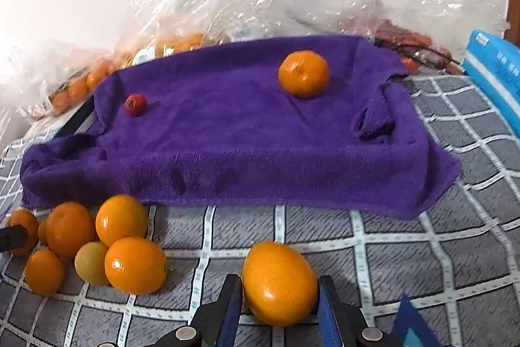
Centring the small red fruit near (135, 105) horizontally in the photo means moving it to the right.
the small orange near (303, 74) is the destination; in depth from the camera, the oval orange fruit near (280, 284) goes farther
Since the small red fruit near (135, 105) won't move, the small orange near (303, 74) must go to the left in the image to meet it.
the depth move for the oval orange fruit near (280, 284) to reach the small red fruit near (135, 105), relative to the camera, is farther
